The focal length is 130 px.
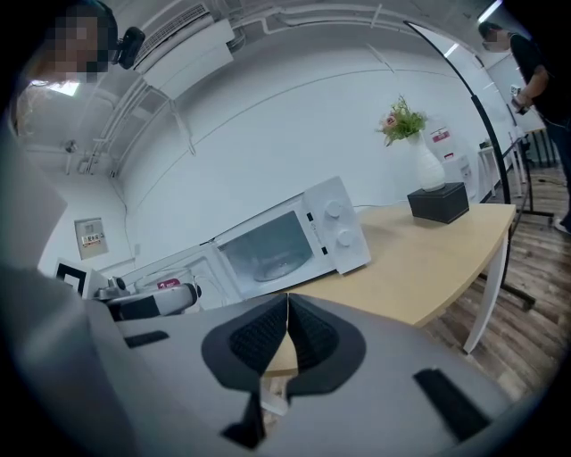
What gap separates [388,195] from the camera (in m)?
1.060

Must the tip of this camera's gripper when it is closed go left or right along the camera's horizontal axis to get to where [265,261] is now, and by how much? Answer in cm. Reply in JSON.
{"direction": "left", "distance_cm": 10.6}

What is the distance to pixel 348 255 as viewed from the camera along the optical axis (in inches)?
13.06

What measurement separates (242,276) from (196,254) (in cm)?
20.8

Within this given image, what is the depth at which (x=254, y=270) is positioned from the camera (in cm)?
59.4

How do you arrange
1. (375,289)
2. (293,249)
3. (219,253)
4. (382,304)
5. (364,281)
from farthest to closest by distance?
(293,249), (219,253), (364,281), (375,289), (382,304)

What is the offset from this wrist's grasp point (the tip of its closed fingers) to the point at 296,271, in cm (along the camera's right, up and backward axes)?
(3.6, -8.8, -30.7)

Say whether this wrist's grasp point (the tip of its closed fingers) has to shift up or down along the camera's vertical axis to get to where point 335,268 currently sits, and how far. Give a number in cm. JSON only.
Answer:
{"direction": "down", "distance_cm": 6.8}

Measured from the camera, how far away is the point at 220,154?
118.9 centimetres

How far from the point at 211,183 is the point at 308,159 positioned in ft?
3.225

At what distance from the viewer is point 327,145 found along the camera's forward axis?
1071 mm

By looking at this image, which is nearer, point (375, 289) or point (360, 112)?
point (375, 289)

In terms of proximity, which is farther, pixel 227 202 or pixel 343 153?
pixel 227 202

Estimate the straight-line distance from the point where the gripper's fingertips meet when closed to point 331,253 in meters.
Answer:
0.269

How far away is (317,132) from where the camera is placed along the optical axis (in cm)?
106.7

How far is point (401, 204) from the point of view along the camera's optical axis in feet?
2.153

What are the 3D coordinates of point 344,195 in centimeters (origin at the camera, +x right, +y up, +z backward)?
(13.9, 7.9, -30.9)

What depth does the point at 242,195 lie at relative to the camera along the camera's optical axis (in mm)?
1211

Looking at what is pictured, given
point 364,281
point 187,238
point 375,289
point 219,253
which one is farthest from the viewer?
point 187,238

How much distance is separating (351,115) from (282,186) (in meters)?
0.985

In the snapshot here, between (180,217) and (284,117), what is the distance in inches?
60.93

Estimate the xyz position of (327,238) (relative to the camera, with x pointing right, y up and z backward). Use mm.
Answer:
(103, -30, -336)

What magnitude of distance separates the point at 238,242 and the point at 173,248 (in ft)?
4.821

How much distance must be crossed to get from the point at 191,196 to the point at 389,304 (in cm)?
171.6

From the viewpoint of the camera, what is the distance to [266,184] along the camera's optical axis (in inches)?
46.26

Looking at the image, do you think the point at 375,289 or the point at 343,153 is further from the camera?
the point at 343,153

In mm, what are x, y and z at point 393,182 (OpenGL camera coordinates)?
(995, 419, -1037)
